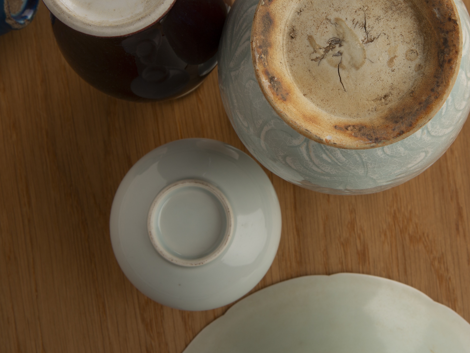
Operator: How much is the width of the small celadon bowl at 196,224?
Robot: about 0.108 m
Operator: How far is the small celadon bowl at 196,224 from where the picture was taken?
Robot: about 0.374 m
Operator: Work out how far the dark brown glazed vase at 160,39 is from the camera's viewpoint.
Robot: about 0.333 m
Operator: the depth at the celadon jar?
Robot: about 0.292 m
